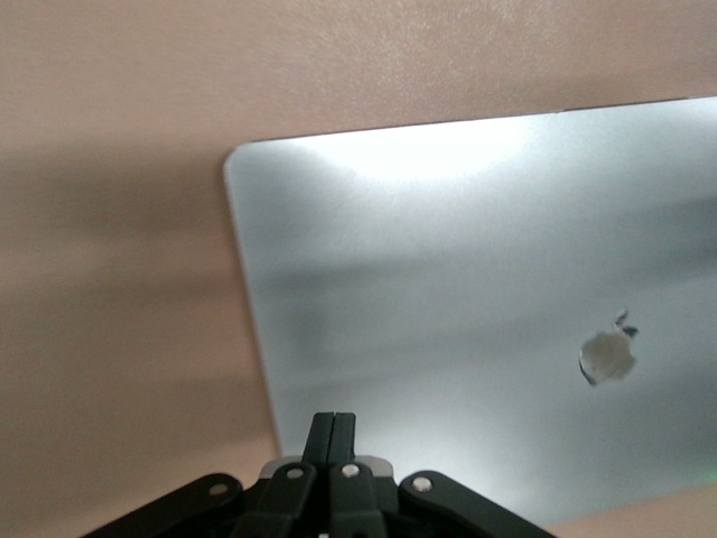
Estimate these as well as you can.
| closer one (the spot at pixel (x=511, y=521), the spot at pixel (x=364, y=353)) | the spot at pixel (x=511, y=521) |
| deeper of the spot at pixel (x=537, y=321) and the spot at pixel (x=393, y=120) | the spot at pixel (x=537, y=321) |
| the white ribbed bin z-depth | not in this picture |
